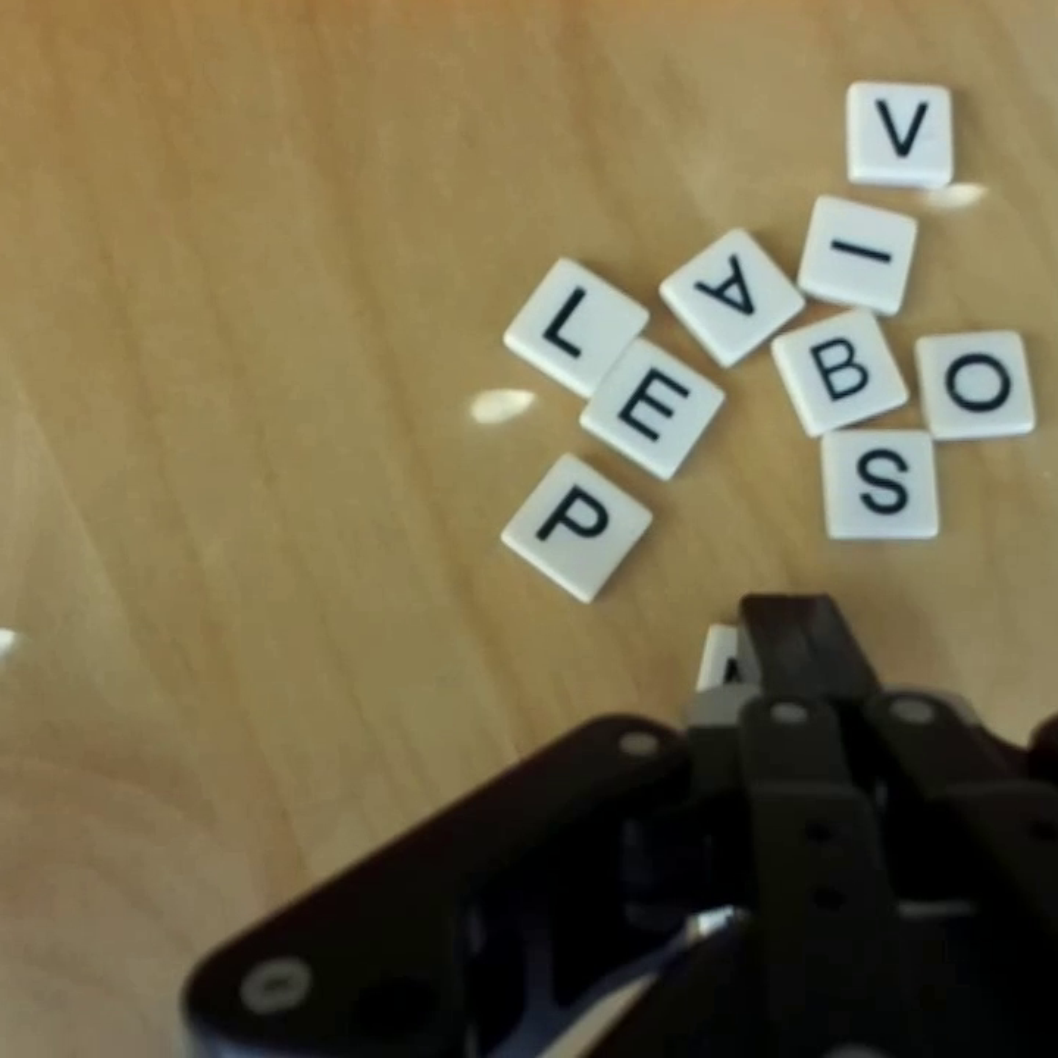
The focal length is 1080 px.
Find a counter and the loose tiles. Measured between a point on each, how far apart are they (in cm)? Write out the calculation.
Counter: at (93, 366), depth ≈ 18.4 cm
Loose tiles: at (763, 315), depth ≈ 18.7 cm
Offset in the image plane ≈ 11.5 cm
Depth offset = 18.7 - 18.4 = 0.3 cm
Distance = √(offset in the image plane² + depth offset²) = √(11.5² + 0.3²) = 11.5 cm
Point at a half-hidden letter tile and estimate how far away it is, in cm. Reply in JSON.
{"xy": [717, 657], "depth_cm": 17.9}
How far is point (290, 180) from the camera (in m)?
0.191
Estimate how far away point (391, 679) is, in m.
0.177
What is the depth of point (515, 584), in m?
0.181
